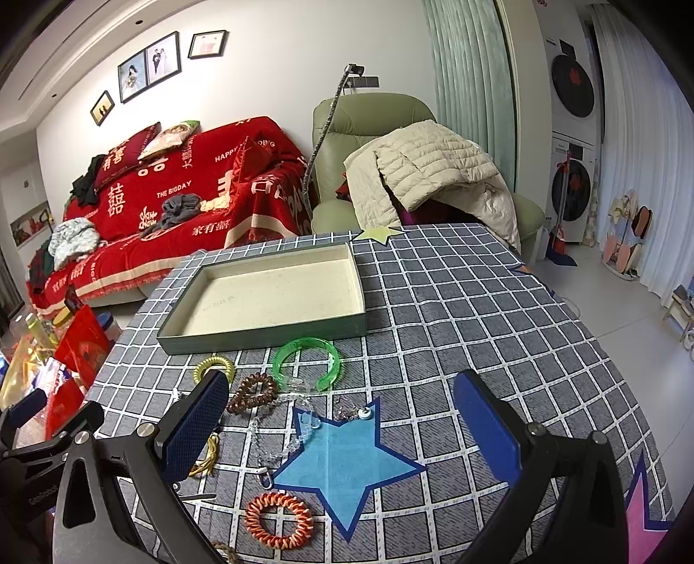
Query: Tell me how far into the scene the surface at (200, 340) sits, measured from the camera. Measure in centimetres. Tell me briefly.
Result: Looks like 30.8 cm.
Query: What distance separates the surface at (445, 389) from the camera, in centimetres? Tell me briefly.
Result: The camera is 24.3 cm from the surface at (445, 389).
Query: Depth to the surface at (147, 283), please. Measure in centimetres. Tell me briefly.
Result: Around 123.1 cm.
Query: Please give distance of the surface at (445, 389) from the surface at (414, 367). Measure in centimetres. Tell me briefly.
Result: About 4.3 cm, straight-line.
